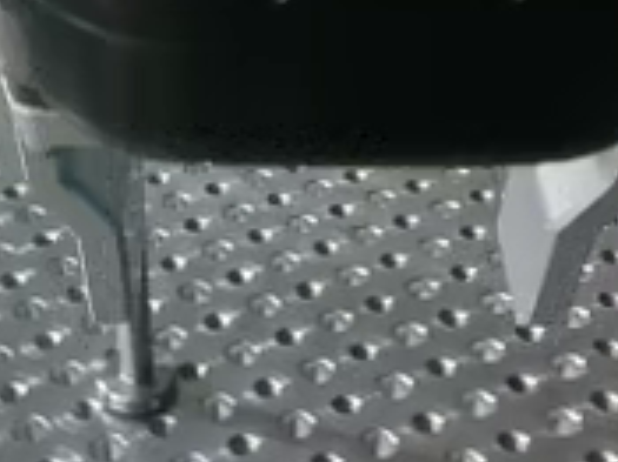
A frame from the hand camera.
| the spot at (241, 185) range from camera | 33.9cm |
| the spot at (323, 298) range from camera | 29.6cm |
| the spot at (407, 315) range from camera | 29.2cm |
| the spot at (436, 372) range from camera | 27.9cm |
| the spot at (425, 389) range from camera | 27.0cm |
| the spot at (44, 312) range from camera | 28.8cm |
